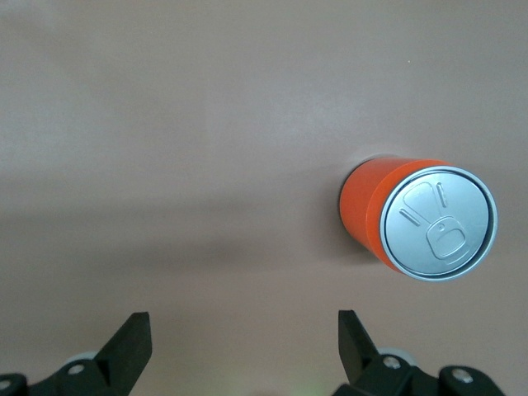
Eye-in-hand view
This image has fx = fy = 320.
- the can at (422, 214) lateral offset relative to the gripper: right by 23.0 centimetres
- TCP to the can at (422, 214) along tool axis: 27.6 centimetres
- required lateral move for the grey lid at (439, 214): right
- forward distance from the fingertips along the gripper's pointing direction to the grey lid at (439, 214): 27.5 centimetres
